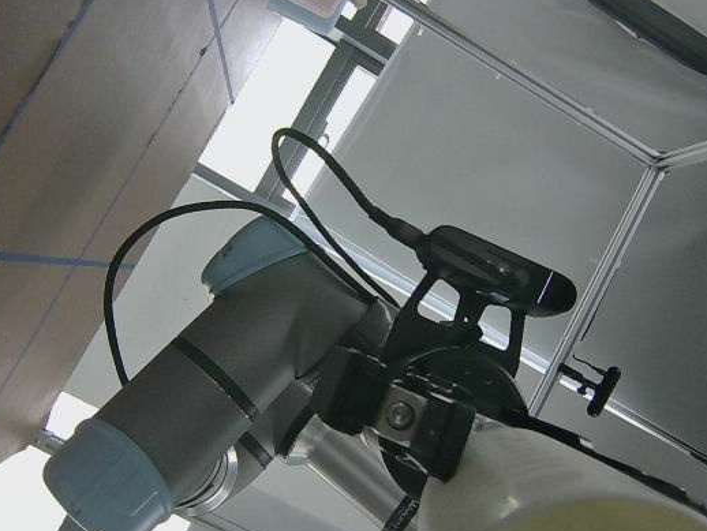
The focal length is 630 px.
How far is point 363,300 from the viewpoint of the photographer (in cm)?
47.0

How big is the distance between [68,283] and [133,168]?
192mm

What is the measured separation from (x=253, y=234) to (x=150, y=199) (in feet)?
2.331

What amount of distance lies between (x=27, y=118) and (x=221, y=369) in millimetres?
313

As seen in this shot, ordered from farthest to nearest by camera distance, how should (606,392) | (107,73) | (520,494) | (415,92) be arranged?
1. (415,92)
2. (606,392)
3. (107,73)
4. (520,494)

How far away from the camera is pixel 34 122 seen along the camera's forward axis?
577 mm

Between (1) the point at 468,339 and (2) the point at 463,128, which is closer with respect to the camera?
(1) the point at 468,339

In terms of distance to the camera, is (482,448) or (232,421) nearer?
(482,448)

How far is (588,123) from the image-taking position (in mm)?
1446

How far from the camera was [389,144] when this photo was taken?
8.858 feet

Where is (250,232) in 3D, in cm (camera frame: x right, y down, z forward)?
(-8.0, -2.6, 49.7)

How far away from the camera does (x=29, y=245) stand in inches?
28.44

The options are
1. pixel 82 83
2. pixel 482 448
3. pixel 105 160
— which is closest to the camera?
pixel 482 448

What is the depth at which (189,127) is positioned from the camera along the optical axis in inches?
43.82

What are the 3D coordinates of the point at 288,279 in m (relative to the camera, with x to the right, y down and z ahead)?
(-0.046, 0.010, 0.459)

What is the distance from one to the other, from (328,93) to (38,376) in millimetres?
2042

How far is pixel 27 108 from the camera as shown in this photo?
55.3 centimetres

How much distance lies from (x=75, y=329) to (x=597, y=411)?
106.8 cm

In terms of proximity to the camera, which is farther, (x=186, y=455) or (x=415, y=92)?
(x=415, y=92)

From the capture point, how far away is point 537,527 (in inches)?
6.69

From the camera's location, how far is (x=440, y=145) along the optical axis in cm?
272.4

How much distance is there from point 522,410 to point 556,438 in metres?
0.027

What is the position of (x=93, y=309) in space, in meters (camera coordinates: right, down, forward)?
(-0.471, 0.079, 1.173)
